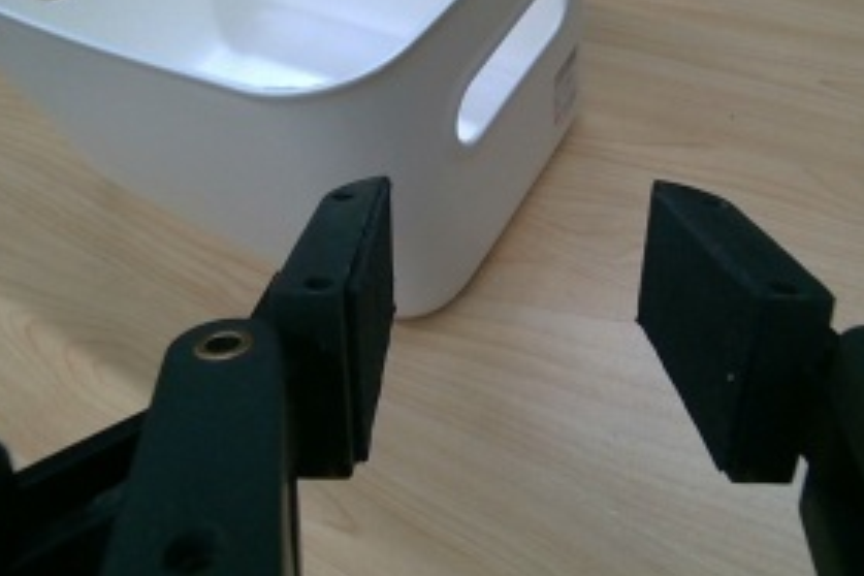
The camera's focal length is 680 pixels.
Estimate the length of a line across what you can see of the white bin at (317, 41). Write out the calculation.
True span ~ 24.3 cm
Opposite edges: (10, 77), (574, 77)
Span in pixels = 574 - 10 = 564 px
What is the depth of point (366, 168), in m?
0.209
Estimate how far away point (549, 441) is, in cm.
26.1
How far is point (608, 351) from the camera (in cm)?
27.9
